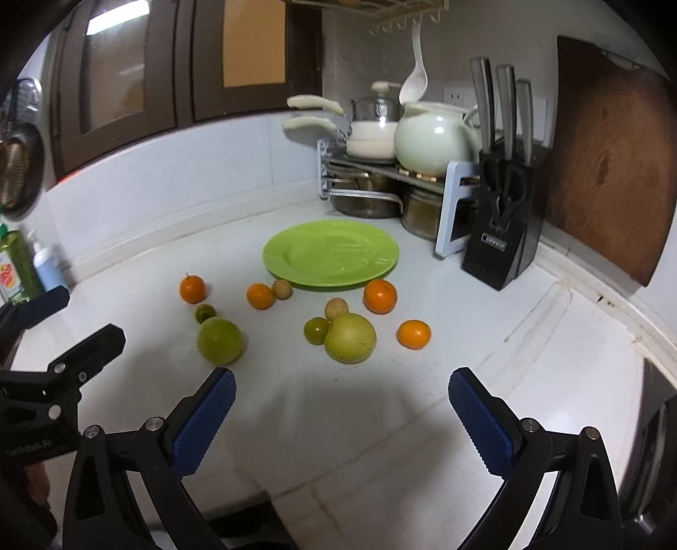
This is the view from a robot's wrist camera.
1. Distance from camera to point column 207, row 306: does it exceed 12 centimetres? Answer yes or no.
Yes
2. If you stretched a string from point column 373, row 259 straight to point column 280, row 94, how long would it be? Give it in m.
0.53 metres
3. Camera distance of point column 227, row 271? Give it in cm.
40 centimetres
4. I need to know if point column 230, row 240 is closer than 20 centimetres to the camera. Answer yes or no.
No
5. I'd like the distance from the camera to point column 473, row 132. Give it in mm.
331 millimetres
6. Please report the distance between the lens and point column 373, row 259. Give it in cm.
41 centimetres
